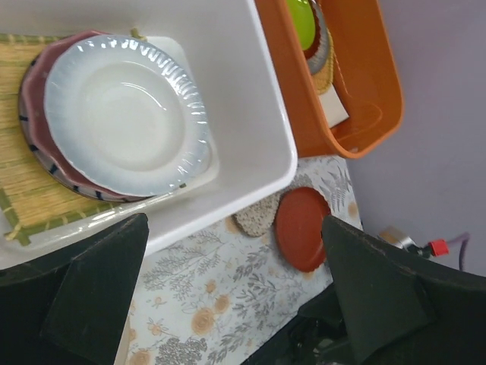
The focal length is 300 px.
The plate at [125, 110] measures 0.180 metres across.
